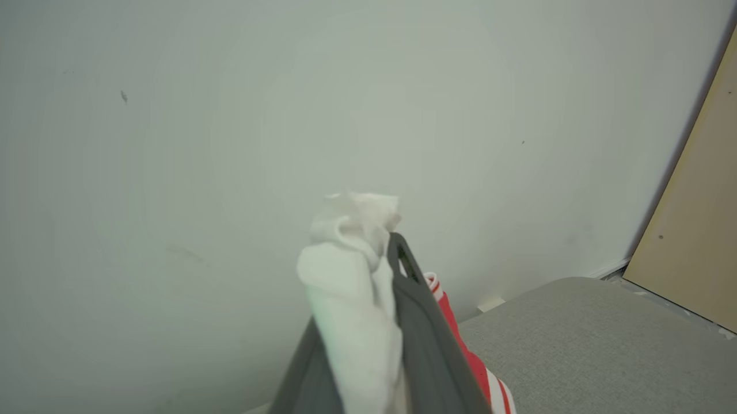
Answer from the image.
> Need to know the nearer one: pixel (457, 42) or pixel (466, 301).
Pixel (457, 42).
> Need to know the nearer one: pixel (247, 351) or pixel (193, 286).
Pixel (193, 286).
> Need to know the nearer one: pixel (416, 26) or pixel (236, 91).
Pixel (236, 91).
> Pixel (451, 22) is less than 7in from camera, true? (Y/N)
N.
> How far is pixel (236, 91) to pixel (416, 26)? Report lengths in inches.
8.1in.
